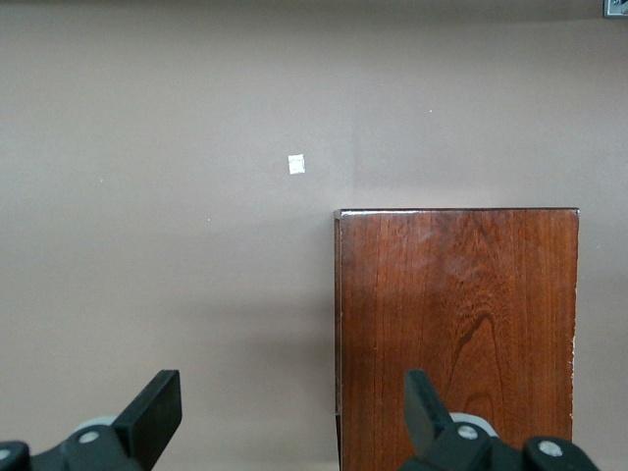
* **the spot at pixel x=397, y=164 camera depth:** 60.6 cm
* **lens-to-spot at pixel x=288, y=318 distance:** 61.9 cm
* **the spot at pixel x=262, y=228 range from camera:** 61.1 cm
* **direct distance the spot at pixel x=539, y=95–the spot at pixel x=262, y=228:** 49.0 cm
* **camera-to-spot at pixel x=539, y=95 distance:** 60.1 cm
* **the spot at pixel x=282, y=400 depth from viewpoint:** 62.7 cm
